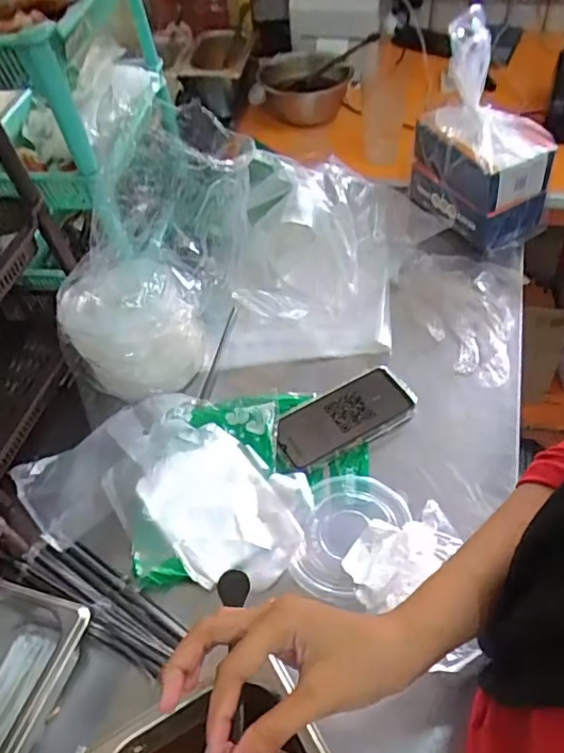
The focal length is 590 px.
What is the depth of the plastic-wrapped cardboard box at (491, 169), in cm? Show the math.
Opposite edges: (484, 105), (484, 253)
Real size across the line of sight ≈ 21.6 cm
Size in the image = 253 − 105 = 148 px
Distance = focal length × real size ÷ size in the image = 590 × 21.6 ÷ 148 = 86.1 cm
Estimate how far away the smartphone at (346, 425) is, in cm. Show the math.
Opposite edges: (280, 455), (410, 390)
Real size across the line of sight ≈ 16.6 cm
Size in the image = √((410 − 280)² + (455 − 390)²) = 145 px
Distance = focal length × real size ÷ size in the image = 590 × 16.6 ÷ 145 = 67.5 cm
